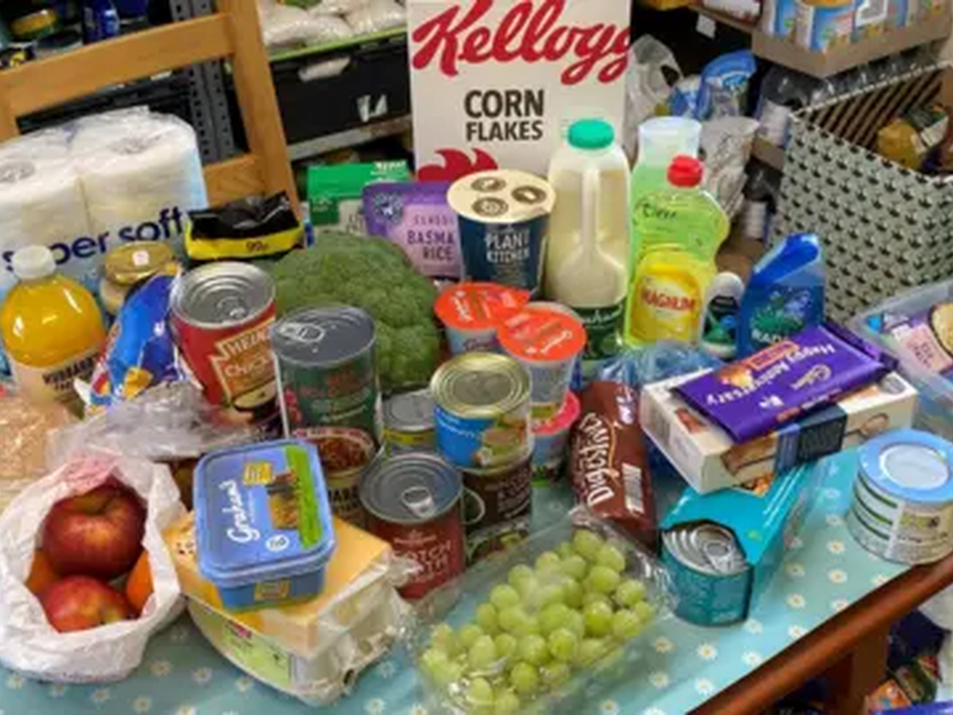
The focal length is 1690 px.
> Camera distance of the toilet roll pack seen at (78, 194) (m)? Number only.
1.319
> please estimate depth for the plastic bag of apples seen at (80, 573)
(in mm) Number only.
1146
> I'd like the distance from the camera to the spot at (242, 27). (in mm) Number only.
1604
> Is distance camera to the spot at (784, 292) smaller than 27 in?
Nope.
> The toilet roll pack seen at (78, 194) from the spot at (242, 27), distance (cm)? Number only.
35.2
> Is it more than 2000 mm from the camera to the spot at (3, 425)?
Nope.
